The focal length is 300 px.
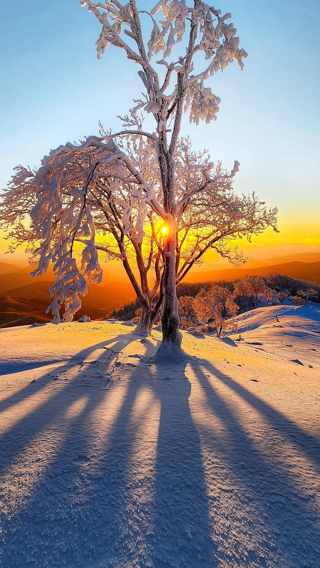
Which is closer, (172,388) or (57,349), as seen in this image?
(172,388)

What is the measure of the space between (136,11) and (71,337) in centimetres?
727

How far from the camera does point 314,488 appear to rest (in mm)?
2024

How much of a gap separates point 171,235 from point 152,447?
4.44m

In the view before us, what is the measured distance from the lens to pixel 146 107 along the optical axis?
567 cm

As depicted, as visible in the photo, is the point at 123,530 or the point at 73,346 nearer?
the point at 123,530

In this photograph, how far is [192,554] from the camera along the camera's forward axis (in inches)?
59.3

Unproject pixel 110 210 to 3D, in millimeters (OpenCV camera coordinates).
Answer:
(-1544, -2238, 9093)

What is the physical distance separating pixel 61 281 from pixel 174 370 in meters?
2.37

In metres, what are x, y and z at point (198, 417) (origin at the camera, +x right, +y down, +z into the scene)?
(0.38, 1.35, 3.04)

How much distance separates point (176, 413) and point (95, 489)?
53.1 inches

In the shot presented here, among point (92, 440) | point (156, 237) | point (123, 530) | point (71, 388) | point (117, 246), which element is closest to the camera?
point (123, 530)

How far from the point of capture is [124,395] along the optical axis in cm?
359

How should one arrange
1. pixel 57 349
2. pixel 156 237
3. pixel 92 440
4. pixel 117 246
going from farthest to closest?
pixel 117 246
pixel 156 237
pixel 57 349
pixel 92 440

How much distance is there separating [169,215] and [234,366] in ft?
10.7

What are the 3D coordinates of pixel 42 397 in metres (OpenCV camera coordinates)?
(-1.36, 1.30, 3.39)

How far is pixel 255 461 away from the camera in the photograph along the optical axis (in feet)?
7.50

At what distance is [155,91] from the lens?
231 inches

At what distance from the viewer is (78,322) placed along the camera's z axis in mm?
11603

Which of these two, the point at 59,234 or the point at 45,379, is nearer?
the point at 45,379

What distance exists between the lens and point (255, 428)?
2.83m

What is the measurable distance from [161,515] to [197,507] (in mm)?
229

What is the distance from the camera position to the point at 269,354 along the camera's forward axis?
825 cm
